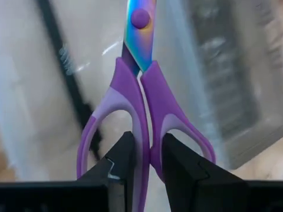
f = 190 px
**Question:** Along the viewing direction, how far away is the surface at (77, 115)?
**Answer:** 14.1 centimeters or so.

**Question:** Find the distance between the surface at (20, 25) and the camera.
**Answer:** About 12.7 centimeters from the camera.

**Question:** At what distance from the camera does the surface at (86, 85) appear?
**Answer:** Somewhere near 14.7 centimeters.

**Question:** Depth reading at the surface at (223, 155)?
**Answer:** It's 21.6 centimeters away.

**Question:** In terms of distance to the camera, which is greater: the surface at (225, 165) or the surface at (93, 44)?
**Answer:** The more distant is the surface at (225, 165).

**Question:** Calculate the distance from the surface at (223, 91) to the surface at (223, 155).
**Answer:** About 7.2 centimeters, straight-line.

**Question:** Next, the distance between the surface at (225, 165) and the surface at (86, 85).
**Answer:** approx 17.5 centimeters

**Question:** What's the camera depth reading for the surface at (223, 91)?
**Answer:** Somewhere near 22.3 centimeters.

